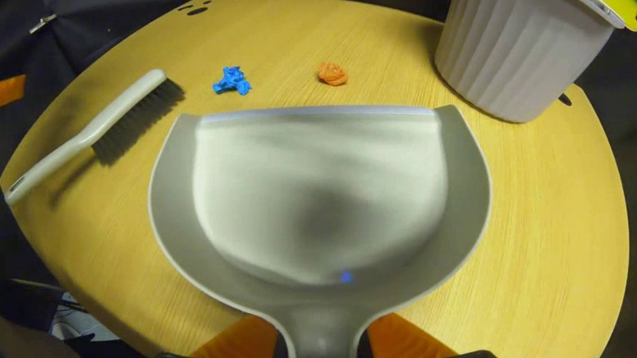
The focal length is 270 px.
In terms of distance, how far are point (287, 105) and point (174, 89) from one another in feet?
0.513

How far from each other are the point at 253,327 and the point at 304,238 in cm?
7.6

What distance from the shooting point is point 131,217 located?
0.222m

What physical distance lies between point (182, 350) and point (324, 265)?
162mm

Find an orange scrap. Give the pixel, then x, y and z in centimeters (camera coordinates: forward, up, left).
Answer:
(332, 74), at (28.6, 13.9, -1.6)

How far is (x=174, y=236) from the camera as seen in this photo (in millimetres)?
139

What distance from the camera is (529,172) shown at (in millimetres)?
236

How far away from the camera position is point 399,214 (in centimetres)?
16.9

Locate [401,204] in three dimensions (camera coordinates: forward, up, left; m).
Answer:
(0.171, -0.020, -0.057)

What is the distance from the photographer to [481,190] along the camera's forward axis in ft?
0.453

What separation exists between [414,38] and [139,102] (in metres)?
0.433

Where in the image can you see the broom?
(98, 127)

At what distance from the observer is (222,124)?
0.193 metres

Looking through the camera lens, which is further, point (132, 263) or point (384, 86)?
point (384, 86)

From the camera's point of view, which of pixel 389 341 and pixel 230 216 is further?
pixel 230 216

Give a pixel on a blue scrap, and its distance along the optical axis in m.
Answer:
(233, 80), 0.286 m

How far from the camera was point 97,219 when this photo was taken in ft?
0.719

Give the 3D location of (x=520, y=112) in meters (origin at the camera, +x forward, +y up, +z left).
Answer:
(0.243, 0.095, -0.246)

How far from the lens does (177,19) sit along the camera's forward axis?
1.564 ft

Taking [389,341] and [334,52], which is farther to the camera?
[334,52]

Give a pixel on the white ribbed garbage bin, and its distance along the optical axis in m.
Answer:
[513, 46], 0.174 m

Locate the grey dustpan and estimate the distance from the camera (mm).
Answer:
[320, 197], 179 mm
